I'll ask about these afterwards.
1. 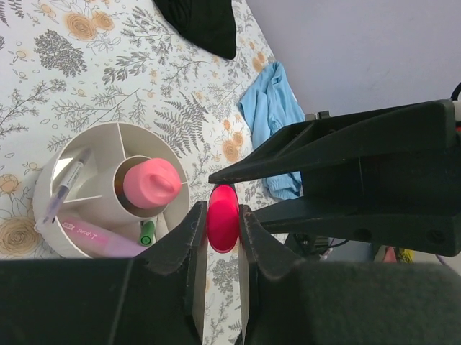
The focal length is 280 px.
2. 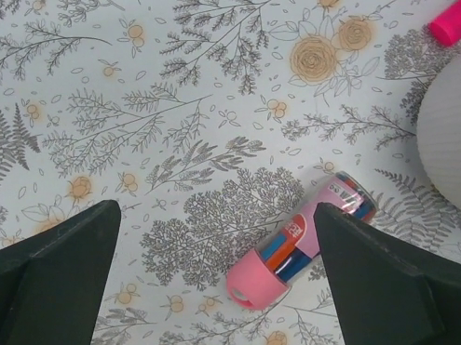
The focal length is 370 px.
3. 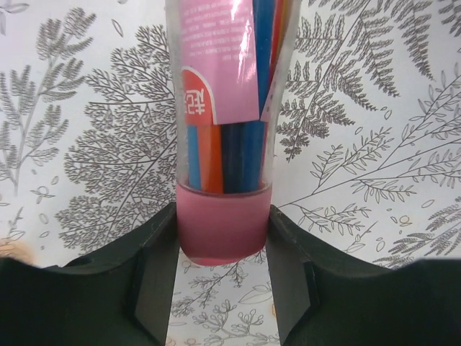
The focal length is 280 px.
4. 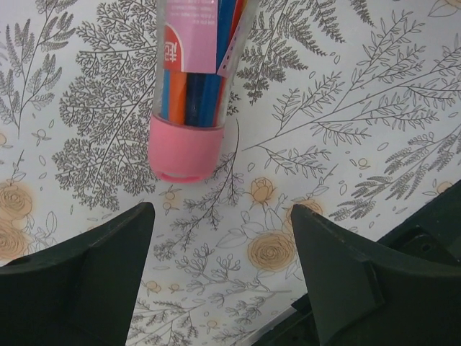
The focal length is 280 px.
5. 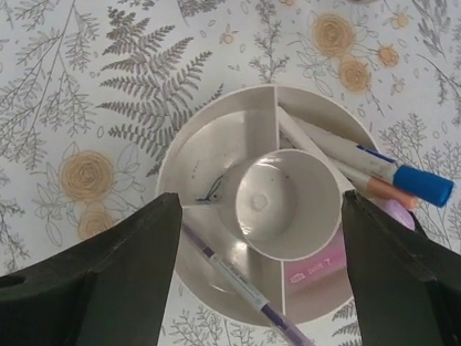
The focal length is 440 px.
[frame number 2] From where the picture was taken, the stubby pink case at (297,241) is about 0.279 meters away.
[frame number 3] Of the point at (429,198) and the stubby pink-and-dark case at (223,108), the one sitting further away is the point at (429,198).
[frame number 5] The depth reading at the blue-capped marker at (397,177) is 0.253 meters.
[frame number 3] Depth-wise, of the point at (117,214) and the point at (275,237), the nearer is the point at (275,237).
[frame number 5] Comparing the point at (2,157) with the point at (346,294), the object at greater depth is the point at (2,157).
